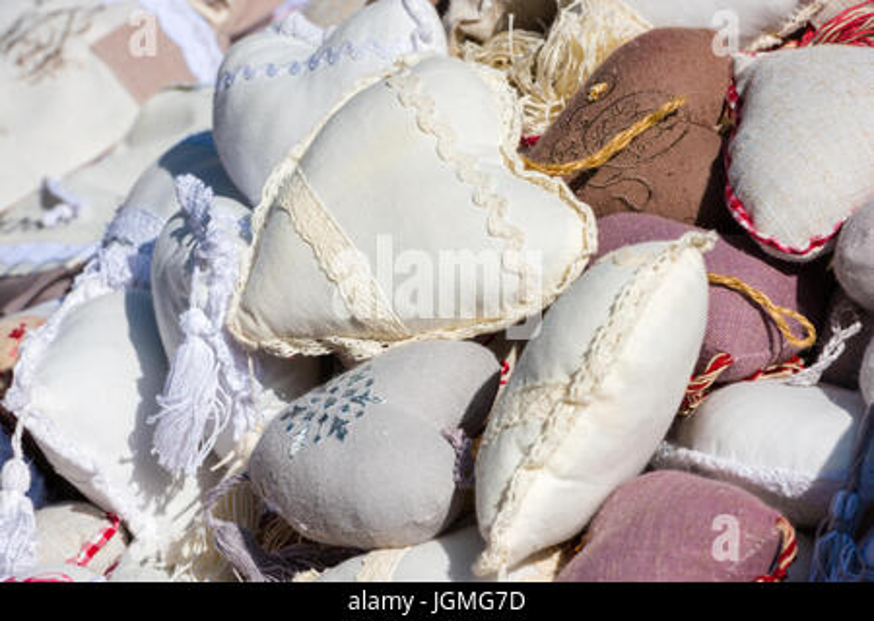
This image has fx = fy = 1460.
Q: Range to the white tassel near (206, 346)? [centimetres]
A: Around 46.5 cm.
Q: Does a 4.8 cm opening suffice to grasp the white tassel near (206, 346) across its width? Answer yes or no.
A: Yes.
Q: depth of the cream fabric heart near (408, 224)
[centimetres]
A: Around 43.8 cm.
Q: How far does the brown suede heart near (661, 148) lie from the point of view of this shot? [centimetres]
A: Around 46.8 cm.
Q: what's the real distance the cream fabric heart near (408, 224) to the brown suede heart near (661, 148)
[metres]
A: Around 0.090 m.
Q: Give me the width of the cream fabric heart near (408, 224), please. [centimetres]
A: Around 10.9 cm.
